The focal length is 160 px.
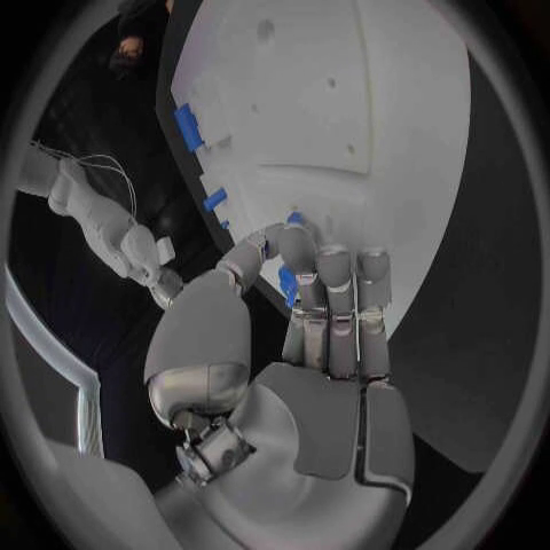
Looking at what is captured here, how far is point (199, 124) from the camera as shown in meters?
0.166

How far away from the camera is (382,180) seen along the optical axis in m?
0.076

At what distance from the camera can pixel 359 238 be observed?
10.6cm

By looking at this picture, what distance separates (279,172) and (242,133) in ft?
0.193

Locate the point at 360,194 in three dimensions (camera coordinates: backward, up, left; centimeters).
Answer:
(-9.3, 4.4, -5.5)

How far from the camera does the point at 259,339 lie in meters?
0.783

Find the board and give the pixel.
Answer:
[379,104]

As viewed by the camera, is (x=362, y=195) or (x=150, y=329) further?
(x=150, y=329)

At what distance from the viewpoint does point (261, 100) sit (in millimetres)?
94

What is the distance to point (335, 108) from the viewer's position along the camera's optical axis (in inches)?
2.58

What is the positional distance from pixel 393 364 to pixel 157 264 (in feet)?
1.492

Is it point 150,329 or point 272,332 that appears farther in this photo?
point 150,329

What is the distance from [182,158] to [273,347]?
736 millimetres

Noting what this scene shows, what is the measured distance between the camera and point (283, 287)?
244mm

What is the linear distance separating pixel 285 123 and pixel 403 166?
82 mm

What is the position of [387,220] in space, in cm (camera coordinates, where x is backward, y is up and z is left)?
(-8.7, 2.9, -7.2)

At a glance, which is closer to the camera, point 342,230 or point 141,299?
point 342,230

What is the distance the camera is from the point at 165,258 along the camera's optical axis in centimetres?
29.1
